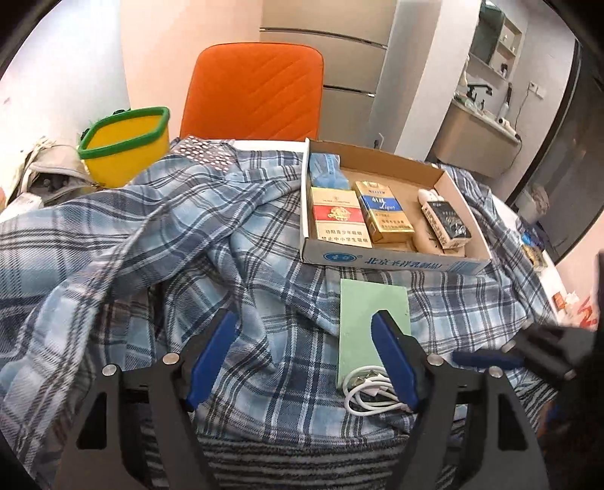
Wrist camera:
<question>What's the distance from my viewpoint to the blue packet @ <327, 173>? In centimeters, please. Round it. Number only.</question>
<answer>26</answer>
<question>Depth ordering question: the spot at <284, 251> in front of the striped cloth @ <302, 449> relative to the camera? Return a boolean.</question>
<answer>false</answer>
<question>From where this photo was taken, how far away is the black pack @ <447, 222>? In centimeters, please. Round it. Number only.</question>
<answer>24</answer>
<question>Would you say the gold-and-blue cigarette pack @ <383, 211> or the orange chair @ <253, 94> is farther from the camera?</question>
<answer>orange chair</answer>
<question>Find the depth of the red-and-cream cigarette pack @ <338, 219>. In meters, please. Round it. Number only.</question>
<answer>0.23</answer>
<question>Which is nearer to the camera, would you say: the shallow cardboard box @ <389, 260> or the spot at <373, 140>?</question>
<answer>shallow cardboard box @ <389, 260></answer>
